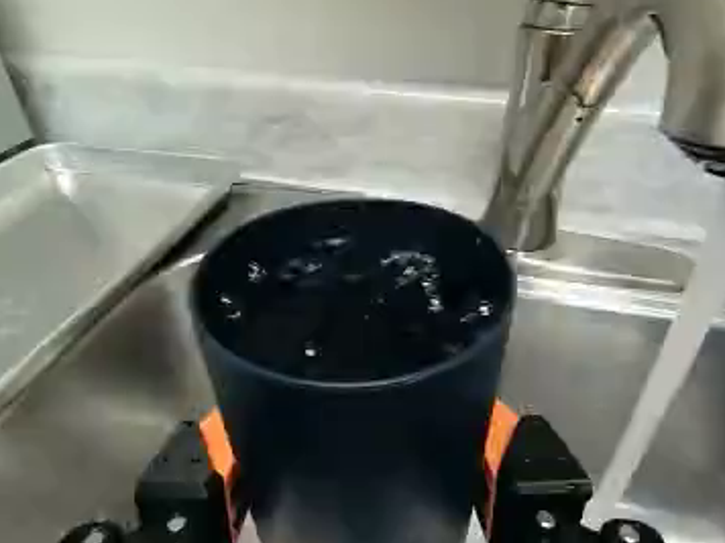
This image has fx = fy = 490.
> What's the camera's distance to the tall dark cup near (365, 515)?
0.111m.
> checking depth order, the shallow metal tray near (15, 304) or the point at (473, 72) nearer the camera?
The shallow metal tray near (15, 304).
> Looking at this photo, what's the depth of the point at (80, 57)?
0.500m.
> Say the depth of the point at (253, 232).
0.145m.
> For the point at (681, 308) and the point at (536, 399), whose distance to the camera is larger?
The point at (536, 399).
> Camera distance of the point at (357, 23)?
0.425m.
> How far from the shallow metal tray near (15, 304) is the point at (536, 399)?
0.387m.
